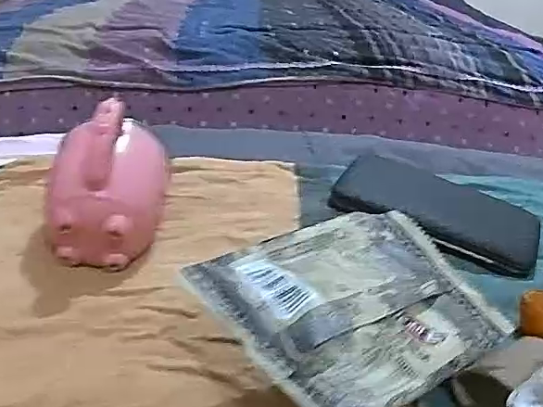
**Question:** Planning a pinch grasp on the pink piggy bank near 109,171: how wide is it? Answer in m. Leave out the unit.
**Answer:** 0.071

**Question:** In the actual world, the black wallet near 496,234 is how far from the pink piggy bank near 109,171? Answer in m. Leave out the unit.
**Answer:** 0.260

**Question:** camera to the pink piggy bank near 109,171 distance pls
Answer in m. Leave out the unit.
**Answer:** 0.307

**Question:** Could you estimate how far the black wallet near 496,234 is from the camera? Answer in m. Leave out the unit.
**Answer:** 0.376

